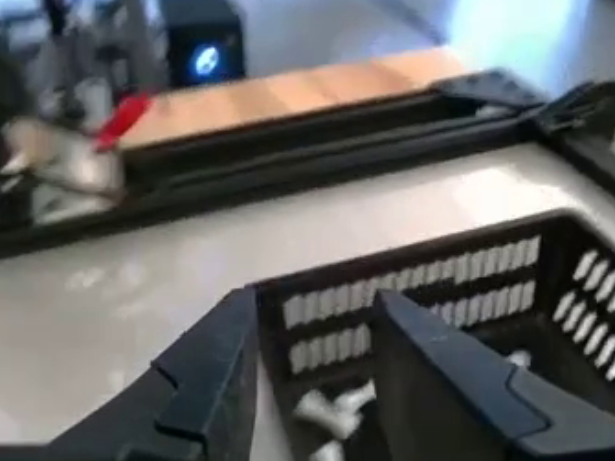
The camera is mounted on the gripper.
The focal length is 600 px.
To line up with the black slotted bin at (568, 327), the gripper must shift right.
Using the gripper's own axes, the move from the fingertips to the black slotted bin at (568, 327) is 0.121 m to the right, 0.081 m down and 0.134 m forward.
